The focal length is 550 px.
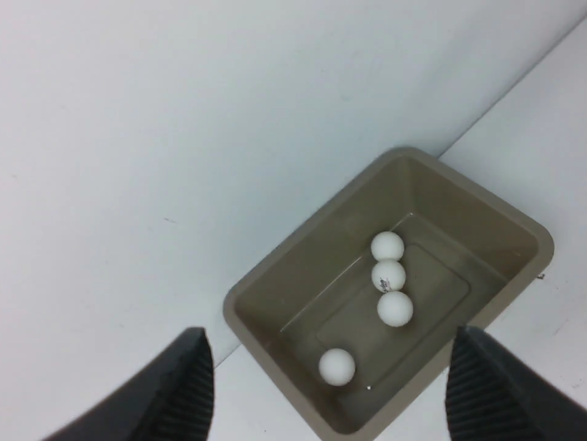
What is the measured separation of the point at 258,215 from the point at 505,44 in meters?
0.405

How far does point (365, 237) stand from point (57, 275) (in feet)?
1.182

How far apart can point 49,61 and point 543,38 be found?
2.185 ft

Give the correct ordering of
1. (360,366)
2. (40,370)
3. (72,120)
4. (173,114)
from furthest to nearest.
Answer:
(360,366)
(40,370)
(173,114)
(72,120)

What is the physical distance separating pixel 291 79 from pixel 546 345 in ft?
1.258

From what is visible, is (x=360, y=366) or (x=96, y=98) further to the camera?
(x=360, y=366)

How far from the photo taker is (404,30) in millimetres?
566

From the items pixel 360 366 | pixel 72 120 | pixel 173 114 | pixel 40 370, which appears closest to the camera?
pixel 72 120

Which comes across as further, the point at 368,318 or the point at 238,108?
the point at 368,318

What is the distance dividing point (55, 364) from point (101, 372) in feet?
0.183

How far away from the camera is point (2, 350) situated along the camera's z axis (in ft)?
1.546

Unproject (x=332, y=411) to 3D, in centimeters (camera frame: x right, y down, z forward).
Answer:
(4.0, 19.7, 56.6)

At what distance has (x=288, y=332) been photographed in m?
0.662

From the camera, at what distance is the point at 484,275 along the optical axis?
0.636 metres

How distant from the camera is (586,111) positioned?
0.732 metres

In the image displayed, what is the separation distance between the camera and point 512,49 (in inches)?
28.65

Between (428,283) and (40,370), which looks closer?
(40,370)

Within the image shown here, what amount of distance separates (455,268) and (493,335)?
9.0 cm

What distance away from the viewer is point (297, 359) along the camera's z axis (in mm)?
640

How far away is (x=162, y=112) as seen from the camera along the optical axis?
1.445ft

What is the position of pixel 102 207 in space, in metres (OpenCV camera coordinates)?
(-0.154, -0.010, 0.455)

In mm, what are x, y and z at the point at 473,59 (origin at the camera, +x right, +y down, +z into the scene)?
(222, -199, 678)

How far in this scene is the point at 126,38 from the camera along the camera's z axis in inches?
15.36
